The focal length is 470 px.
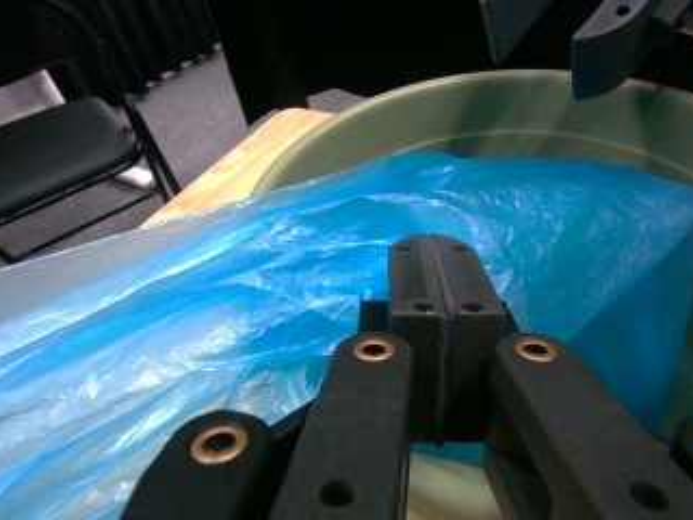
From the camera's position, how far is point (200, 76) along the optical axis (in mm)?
2380

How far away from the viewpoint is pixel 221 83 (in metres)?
2.29

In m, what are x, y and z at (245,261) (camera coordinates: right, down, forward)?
(-0.029, 0.000, 0.140)

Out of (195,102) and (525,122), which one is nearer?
(525,122)

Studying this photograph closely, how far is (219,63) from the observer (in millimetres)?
2465

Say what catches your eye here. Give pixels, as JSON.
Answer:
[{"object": "bag", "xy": [139, 347]}]

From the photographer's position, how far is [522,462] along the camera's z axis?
0.07 m

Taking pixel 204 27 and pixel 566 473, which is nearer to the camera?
pixel 566 473

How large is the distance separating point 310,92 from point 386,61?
0.29 metres

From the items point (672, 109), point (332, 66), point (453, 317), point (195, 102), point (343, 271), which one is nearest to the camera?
point (453, 317)

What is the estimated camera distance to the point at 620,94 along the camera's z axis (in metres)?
0.21

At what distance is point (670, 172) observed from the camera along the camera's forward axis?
21.3cm

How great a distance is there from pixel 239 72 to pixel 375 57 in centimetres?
42.7

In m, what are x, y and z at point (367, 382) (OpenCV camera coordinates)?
(0.003, 0.017, 0.065)

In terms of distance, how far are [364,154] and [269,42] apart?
1.34m

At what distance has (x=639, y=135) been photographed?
0.22 m

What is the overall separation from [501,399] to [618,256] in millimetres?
94

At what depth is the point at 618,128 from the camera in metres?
0.22
